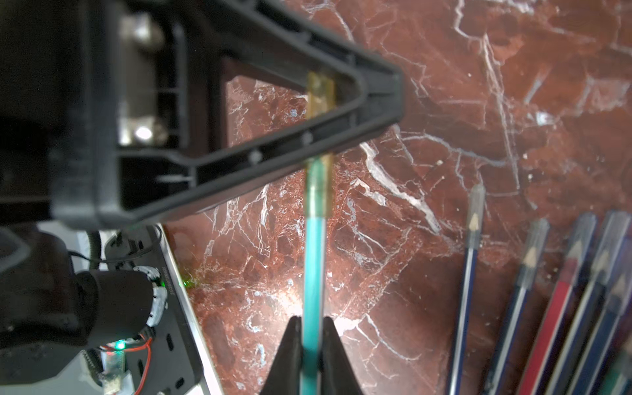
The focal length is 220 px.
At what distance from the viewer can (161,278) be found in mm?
241

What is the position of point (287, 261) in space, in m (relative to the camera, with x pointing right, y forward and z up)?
(-0.021, 0.211, -0.055)

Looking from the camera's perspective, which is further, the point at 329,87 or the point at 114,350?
the point at 114,350

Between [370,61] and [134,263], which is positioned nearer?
[370,61]

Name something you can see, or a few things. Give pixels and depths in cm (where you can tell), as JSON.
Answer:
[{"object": "yellowish see-through cap", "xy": [318, 191]}, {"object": "table", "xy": [444, 86], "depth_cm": 20.6}, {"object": "teal pencil", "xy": [313, 267], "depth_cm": 7.8}]

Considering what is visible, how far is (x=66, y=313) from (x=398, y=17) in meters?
0.38

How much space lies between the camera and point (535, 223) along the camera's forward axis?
0.516 feet

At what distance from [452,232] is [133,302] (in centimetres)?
28.6

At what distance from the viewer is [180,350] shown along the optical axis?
0.693 ft

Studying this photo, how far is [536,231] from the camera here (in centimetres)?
15.5

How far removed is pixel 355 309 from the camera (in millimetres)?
181

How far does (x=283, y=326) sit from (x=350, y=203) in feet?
0.39

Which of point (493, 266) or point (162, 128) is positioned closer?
point (162, 128)

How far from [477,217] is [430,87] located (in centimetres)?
12.1

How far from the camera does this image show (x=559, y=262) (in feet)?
0.49

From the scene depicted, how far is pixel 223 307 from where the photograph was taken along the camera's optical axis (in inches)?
8.67

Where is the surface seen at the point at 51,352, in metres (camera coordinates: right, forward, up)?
(-0.170, 0.146, -0.094)

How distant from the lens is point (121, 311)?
19.7cm
